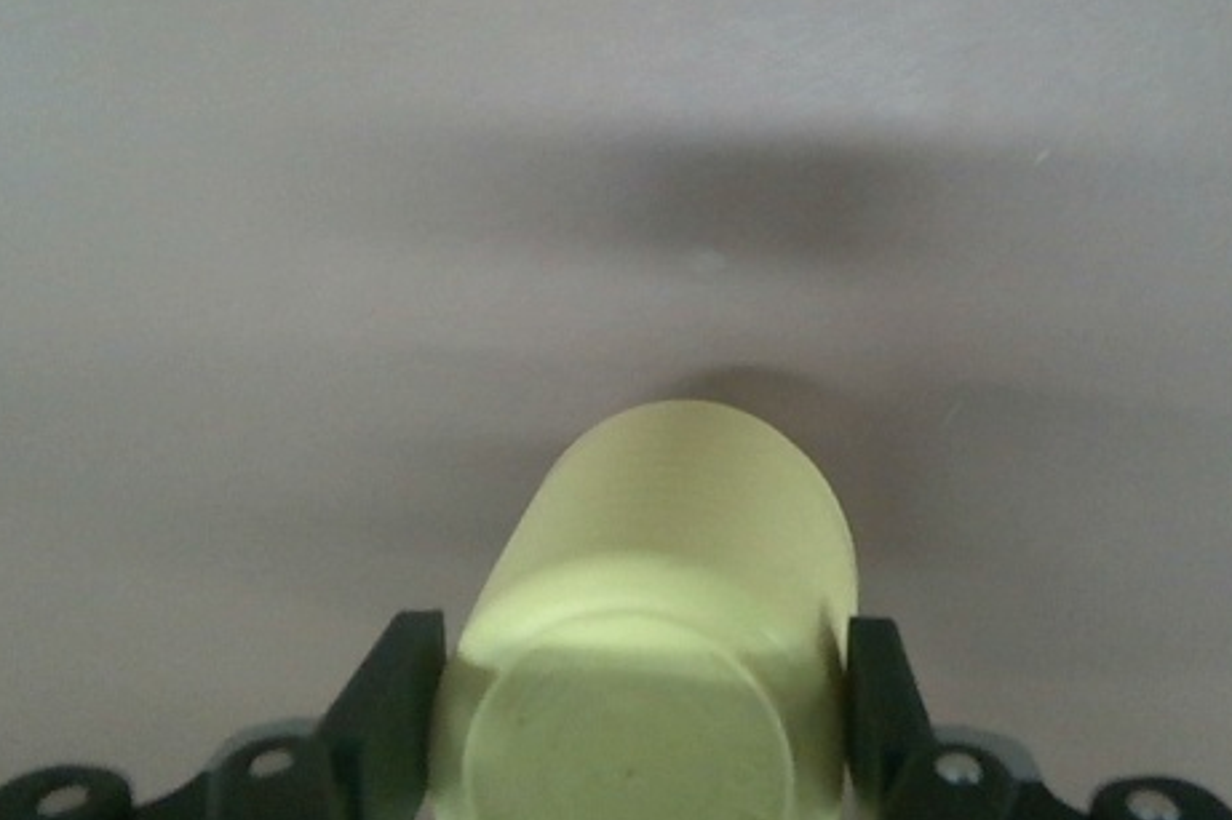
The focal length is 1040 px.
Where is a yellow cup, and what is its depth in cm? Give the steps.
Position in the image: (640, 738)
Endpoints: (455, 653), (839, 680)
Apparent span = sqrt((839 - 455)^2 + (680 - 653)^2) = 385 px
Real span: about 5.1 cm
Depth = focal length * real span / apparent span = 1040 * 5.1 / 385 = 13.8 cm
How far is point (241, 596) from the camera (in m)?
0.30
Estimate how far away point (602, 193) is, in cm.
27.2
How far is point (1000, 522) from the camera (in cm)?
27.6
